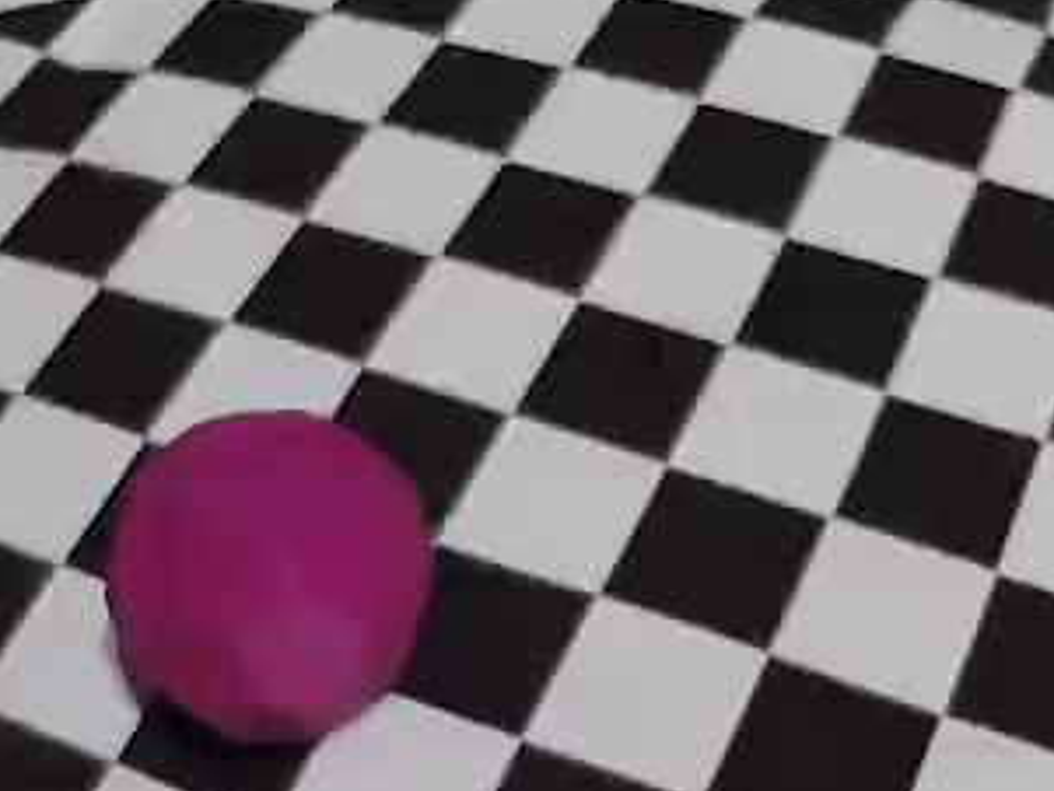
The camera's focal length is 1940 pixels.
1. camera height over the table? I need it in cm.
17.6 centimeters
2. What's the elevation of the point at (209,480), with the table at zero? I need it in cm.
2.9 centimeters
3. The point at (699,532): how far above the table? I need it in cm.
0.0 centimeters
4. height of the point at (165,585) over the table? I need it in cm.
2.5 centimeters
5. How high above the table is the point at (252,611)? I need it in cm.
2.5 centimeters
